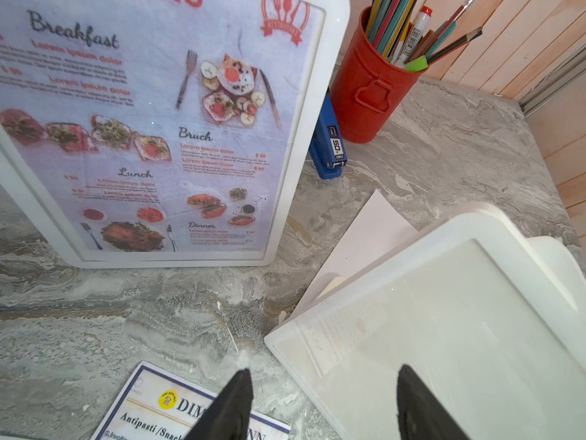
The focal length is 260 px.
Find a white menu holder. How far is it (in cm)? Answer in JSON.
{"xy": [463, 307], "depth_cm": 11.4}
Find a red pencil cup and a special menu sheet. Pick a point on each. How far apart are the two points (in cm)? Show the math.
Red pencil cup: at (369, 89), depth ≈ 29.2 cm
Special menu sheet: at (144, 100), depth ≈ 12.2 cm
Gap in the image plane ≈ 16.7 cm
Depth gap = 29.2 - 12.2 = 17.0 cm
Straight-line distance = sqrt(gap in the image plane^2 + depth gap^2) = sqrt(16.7^2 + 17.0^2) = 23.8 cm
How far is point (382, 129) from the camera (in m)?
0.397
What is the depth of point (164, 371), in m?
0.210
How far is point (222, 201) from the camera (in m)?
0.182
